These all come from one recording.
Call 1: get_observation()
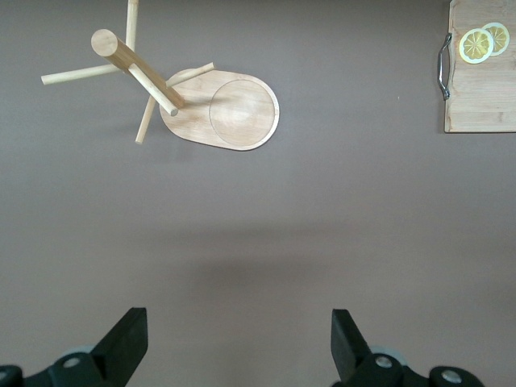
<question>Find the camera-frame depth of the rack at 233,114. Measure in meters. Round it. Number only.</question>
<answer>0.57</answer>
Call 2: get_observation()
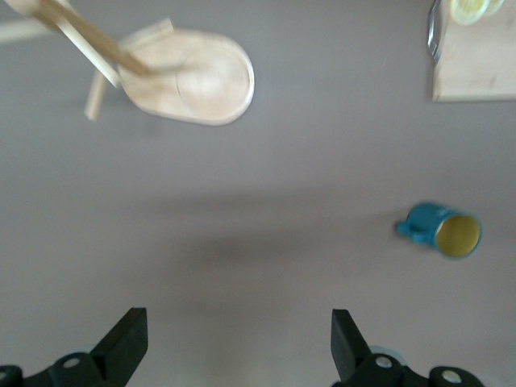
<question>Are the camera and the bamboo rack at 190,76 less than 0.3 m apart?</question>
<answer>no</answer>
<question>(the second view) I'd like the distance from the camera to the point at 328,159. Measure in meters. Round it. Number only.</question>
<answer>0.56</answer>
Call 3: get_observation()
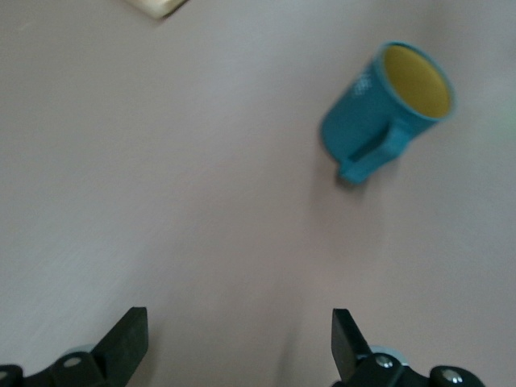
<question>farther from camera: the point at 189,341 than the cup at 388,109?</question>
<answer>no</answer>
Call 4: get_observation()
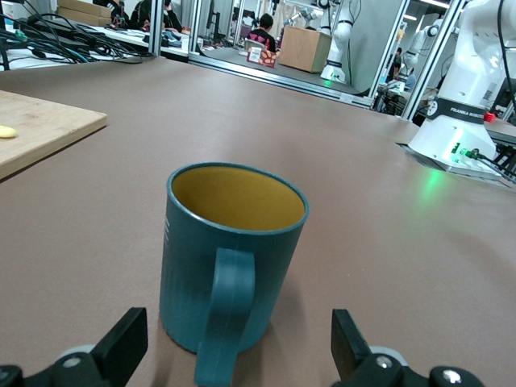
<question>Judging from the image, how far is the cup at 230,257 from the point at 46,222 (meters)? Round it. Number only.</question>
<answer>0.21</answer>
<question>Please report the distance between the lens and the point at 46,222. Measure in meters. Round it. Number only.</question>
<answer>0.26</answer>
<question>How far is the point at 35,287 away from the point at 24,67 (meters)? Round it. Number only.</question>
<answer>0.70</answer>
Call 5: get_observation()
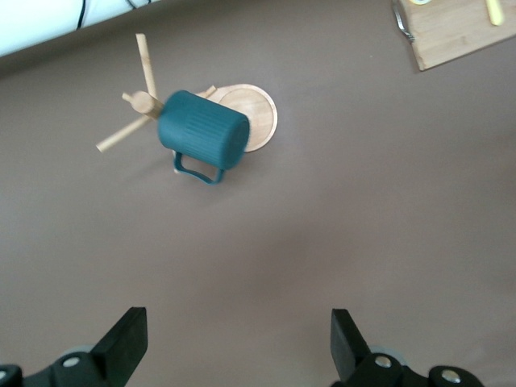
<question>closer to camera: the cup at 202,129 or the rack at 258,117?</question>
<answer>cup</answer>
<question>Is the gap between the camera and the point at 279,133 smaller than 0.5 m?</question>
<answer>no</answer>
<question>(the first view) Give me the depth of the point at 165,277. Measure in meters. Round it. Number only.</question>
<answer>0.61</answer>
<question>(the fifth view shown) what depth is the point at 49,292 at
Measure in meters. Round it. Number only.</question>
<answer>0.66</answer>
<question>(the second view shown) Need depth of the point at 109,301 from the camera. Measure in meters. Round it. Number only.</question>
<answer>0.58</answer>
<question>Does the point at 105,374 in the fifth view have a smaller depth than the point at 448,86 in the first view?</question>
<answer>yes</answer>
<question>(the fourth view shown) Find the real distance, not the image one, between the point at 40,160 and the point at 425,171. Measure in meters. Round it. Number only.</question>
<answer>0.69</answer>
